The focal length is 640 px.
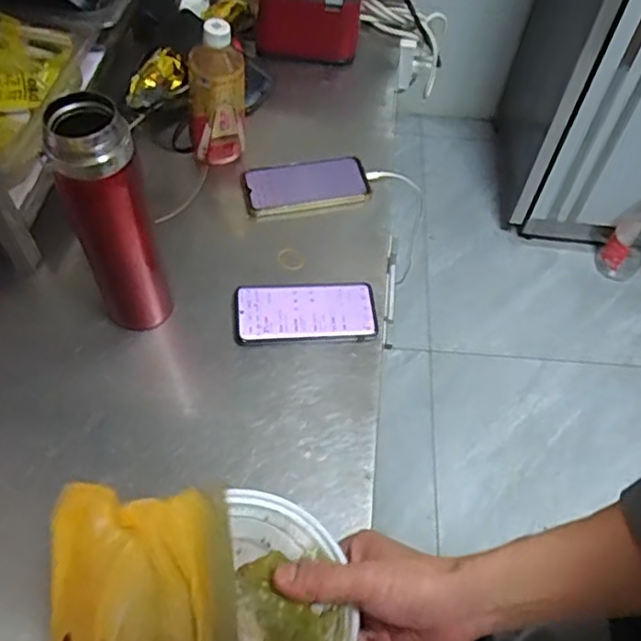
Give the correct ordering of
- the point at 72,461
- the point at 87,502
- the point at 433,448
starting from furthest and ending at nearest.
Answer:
the point at 433,448
the point at 72,461
the point at 87,502

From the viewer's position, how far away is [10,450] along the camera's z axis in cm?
66.4

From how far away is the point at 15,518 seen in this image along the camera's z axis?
2.038 feet

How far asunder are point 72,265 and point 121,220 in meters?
0.213

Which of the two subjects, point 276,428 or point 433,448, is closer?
point 276,428

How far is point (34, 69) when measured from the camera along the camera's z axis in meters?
0.811

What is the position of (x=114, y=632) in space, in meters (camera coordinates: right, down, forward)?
(-0.131, 0.198, 0.405)

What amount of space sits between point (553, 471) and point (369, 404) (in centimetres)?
97.7

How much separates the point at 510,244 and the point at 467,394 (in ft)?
1.751

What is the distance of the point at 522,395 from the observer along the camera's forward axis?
156.2 centimetres

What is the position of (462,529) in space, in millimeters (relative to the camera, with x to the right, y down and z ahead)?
(312, 460, 1398)

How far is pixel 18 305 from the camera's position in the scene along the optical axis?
81.2cm

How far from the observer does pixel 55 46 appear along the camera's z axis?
820 mm

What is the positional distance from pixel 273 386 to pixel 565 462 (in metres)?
1.066

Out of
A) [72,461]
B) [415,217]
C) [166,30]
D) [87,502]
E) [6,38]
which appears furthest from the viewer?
[415,217]

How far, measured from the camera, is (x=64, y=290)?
0.790 m

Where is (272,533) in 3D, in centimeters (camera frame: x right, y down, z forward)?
(-3.5, 15.3, 45.7)

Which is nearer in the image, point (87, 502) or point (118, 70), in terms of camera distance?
point (87, 502)

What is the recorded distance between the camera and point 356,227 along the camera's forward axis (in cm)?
88.7

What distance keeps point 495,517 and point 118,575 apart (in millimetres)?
1155

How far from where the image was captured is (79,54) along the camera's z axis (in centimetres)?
83.0

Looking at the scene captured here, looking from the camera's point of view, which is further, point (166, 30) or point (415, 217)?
point (415, 217)

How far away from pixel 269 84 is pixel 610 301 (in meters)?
1.207
